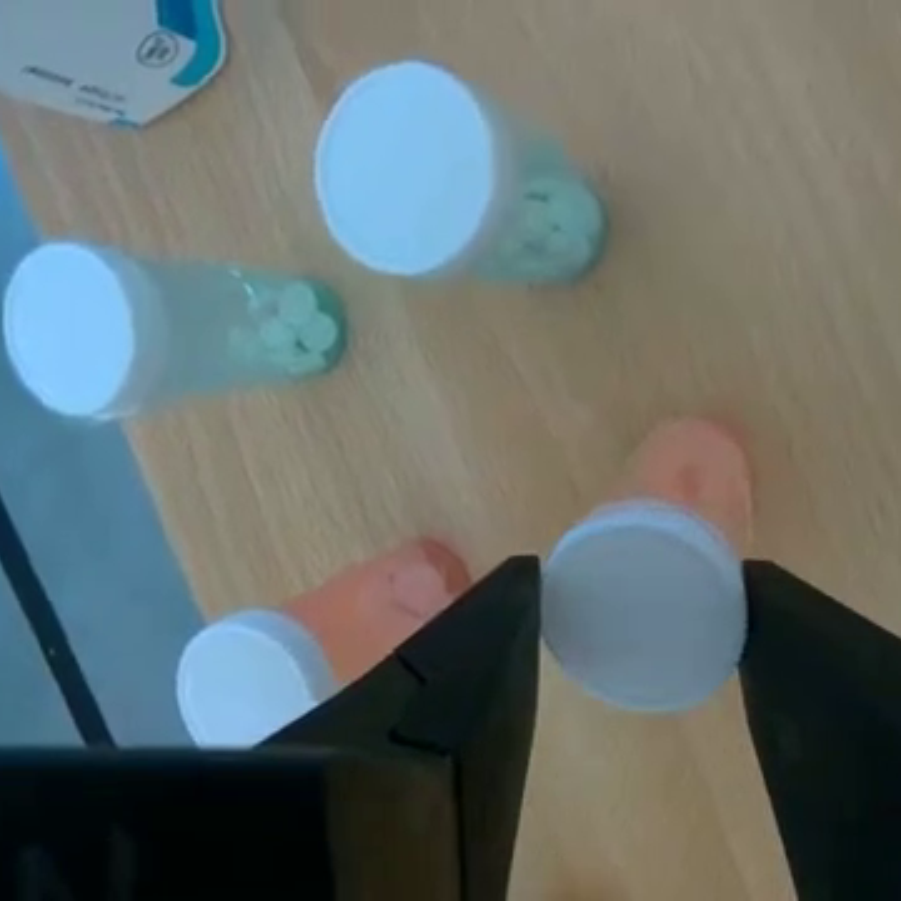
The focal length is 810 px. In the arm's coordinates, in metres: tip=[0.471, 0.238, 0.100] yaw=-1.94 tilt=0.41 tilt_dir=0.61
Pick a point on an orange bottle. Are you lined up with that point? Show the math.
Orange bottle: pixel (644, 589)
Going straight down, the gripper lands at: (645, 600)
Offset right in the image ≈ 0.002 m
Offset up in the image ≈ 0.003 m
Image right, in the arm's axes = (cos(yaw), sin(yaw)) = (cos(-1.94), sin(-1.94)) = (-0.361, -0.933)
Image up, in the arm's axes = (-sin(yaw), cos(yaw)) = (0.933, -0.361)
Move = offset right × image right + offset up × image up = 0.002 × (-0.361, -0.933) + 0.003 × (0.933, -0.361) = (0.002, -0.003) m
Target = tip + move = (0.471, 0.238) + (0.002, -0.003) = (0.473, 0.235) m
Distance to move = √(0.002² + (-0.003)²) = 0.004 m
Lined up (within 0.02 m)? 0.004 < 0.02, so yes
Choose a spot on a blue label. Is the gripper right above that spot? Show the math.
Blue label: pixel (66, 46)
Going straight down, the gripper lands at: (645, 600)
Offset right in the image ≈ -0.112 m
Offset up in the image ≈ 0.090 m
Image right, in the arm's axes = (cos(yaw), sin(yaw)) = (cos(-1.94), sin(-1.94)) = (-0.361, -0.933)
Image up, in the arm's axes = (-sin(yaw), cos(yaw)) = (0.933, -0.361)
Move = offset right × image right + offset up × image up = -0.112 × (-0.361, -0.933) + 0.090 × (0.933, -0.361) = (0.124, 0.072) m
Target = tip + move = (0.471, 0.238) + (0.124, 0.072) = (0.595, 0.310) m
Distance to move = √(0.124² + 0.072²) = 0.143 m
Lined up (within 0.02 m)? 0.143 ≥ 0.02, so no
